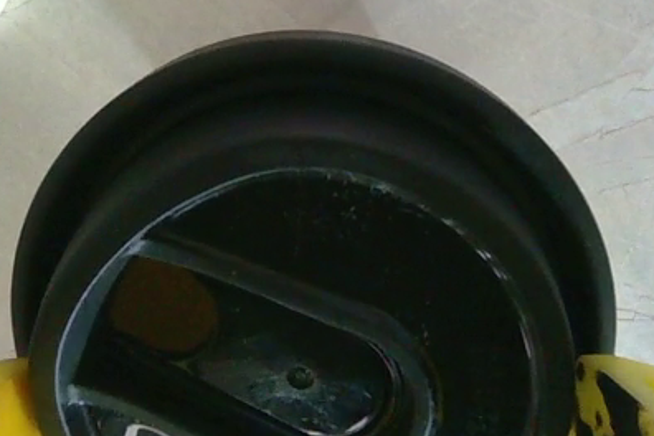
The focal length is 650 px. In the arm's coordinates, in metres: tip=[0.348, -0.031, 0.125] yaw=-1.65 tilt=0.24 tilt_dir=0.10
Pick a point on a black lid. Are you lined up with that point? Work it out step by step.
Black lid: at (306, 311)
Where the gripper would land: (308, 392)
Error right in the picture ≈ 0.001 m
Error up in the picture ≈ 0.017 m
Picture right, in the arm's axes = (cos(yaw), sin(yaw)) = (cos(-1.65), sin(-1.65)) = (-0.079, -0.997)
Picture up, in the arm's axes = (-sin(yaw), cos(yaw)) = (0.997, -0.079)
Move = error right × picture right + error up × picture up = 0.001 × (-0.079, -0.997) + 0.017 × (0.997, -0.079) = (0.017, -0.002) m
Target = tip + move = (0.348, -0.031) + (0.017, -0.002) = (0.365, -0.033) m
Distance to move = √(0.017² + (-0.002)²) = 0.017 m
Lined up (within 0.02 m)? 0.017 < 0.02, so yes
